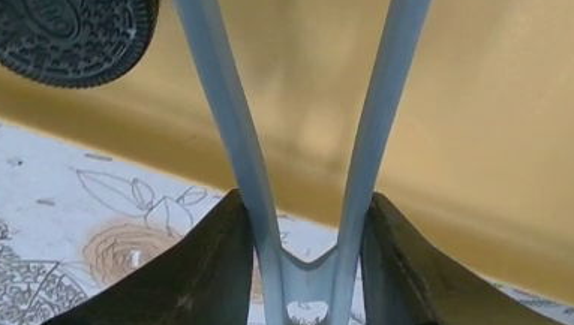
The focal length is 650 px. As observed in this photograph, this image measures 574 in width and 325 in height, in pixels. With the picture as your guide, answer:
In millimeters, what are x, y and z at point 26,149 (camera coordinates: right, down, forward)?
(-77, -4, 195)

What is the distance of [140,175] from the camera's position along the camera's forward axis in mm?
200

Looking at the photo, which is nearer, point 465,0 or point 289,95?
point 465,0

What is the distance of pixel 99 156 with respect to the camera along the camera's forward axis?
196 mm

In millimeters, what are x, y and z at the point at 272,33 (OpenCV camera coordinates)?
(-4, -33, 162)

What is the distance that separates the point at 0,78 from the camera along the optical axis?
17.0 cm

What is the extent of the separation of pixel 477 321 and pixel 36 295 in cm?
20.4

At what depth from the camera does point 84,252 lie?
8.84 inches

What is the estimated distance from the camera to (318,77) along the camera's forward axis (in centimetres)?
17.0

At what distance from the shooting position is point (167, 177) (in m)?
0.200

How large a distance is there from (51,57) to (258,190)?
0.200ft

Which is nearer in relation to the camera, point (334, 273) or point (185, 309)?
point (185, 309)

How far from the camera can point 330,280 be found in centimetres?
15.4

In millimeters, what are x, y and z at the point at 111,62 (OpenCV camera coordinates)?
(-42, -24, 155)

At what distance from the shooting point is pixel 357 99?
174 millimetres

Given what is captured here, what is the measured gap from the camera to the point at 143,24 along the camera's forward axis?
14.8 cm

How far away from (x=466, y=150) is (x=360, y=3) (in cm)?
5.6

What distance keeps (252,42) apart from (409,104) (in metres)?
0.046

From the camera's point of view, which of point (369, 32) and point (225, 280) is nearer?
point (225, 280)

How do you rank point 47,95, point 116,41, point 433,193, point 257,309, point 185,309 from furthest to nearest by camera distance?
point 257,309 → point 433,193 → point 47,95 → point 116,41 → point 185,309

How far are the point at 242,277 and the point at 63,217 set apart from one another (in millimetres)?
113

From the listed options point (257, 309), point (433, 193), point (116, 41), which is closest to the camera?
point (116, 41)
